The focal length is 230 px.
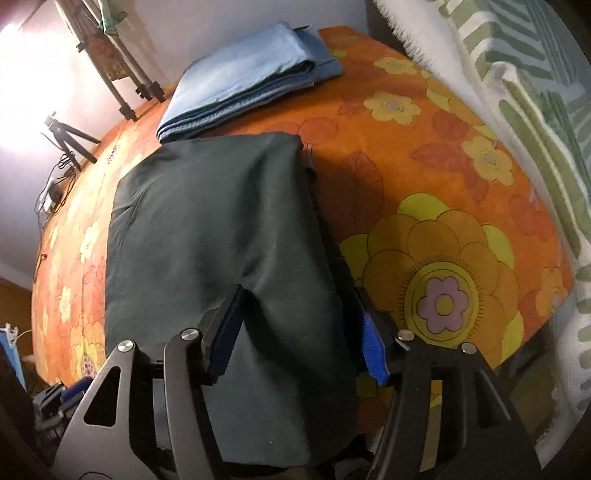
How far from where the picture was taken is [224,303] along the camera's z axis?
3.98 inches

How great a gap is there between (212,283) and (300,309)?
6.1cm

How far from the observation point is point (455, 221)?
0.504ft

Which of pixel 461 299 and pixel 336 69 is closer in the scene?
pixel 461 299

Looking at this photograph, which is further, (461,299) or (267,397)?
(461,299)

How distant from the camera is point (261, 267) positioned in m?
0.122

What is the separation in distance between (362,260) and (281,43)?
1.095ft

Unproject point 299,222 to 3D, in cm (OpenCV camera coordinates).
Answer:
(0.3, -0.8, 12.2)

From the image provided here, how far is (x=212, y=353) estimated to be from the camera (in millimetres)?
69

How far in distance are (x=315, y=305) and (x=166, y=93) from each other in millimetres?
546

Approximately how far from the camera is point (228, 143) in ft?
0.605

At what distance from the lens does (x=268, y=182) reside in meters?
0.141

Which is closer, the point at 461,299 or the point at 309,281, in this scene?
the point at 309,281

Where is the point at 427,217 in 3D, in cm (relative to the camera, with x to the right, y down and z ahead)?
(10.7, -1.6, 16.1)

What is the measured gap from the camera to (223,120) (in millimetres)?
249

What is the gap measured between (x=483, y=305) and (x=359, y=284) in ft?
0.343

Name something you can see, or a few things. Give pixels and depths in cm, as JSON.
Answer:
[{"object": "orange floral bedspread", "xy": [425, 159], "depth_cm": 18.1}]

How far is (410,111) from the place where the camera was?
20.8cm
